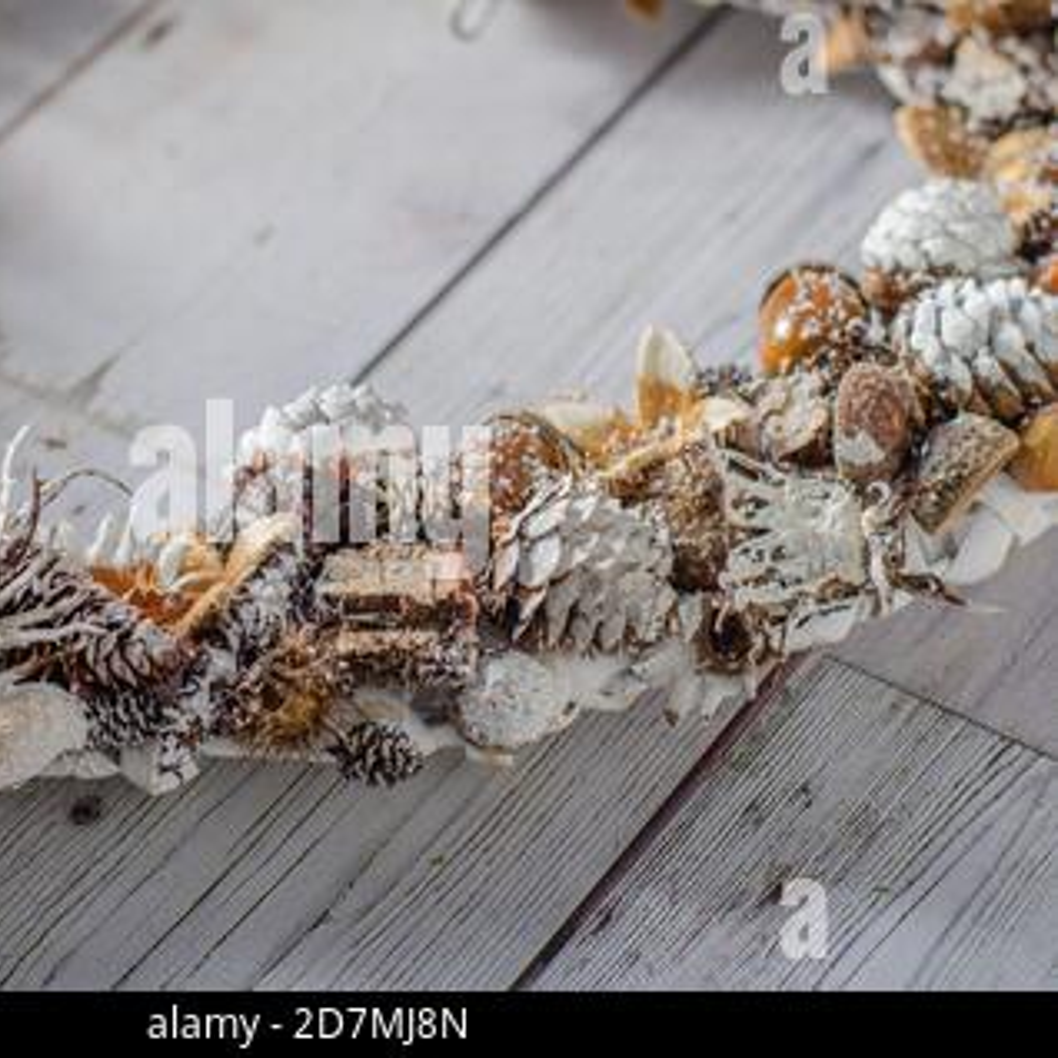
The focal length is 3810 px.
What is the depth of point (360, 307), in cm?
73.3
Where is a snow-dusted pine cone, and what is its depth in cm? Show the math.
Pixel: (580, 573)
Endpoints: (494, 547), (677, 600)
Size in the image = sqrt((677 - 494)^2 + (600 - 547)^2) = 191 px
Physical size ≈ 3.1 cm
Depth = focal length * physical size / size in the image = 3810 * 3.1 / 191 = 61.8 cm
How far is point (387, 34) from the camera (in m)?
0.786
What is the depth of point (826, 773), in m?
0.644
